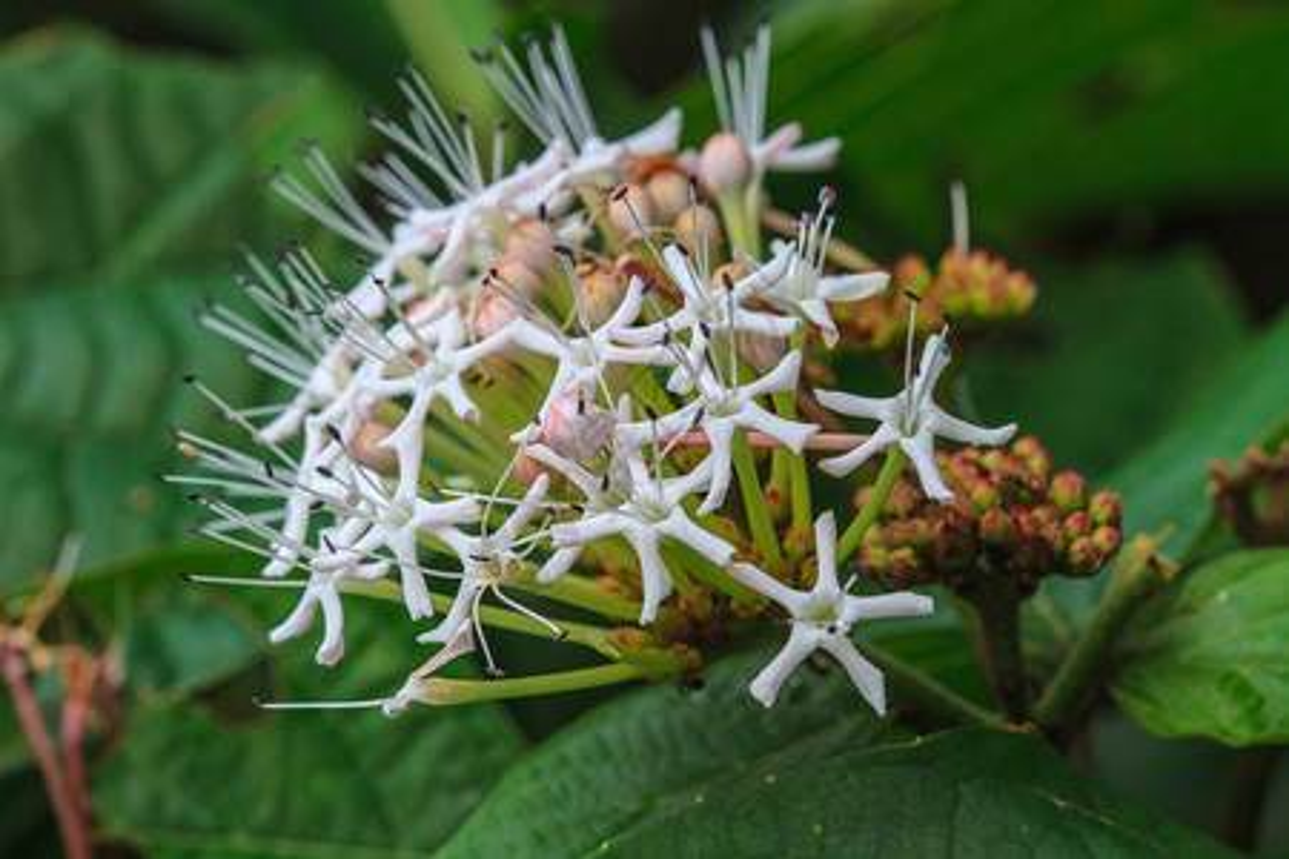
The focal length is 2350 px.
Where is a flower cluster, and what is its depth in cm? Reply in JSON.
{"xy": [557, 393], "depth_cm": 17.9}
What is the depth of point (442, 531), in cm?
18.1
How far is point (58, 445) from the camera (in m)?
0.28
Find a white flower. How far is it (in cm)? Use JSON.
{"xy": [640, 522], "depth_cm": 17.5}
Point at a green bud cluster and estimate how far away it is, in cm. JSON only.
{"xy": [992, 522], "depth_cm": 18.8}
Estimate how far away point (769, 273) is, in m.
0.18
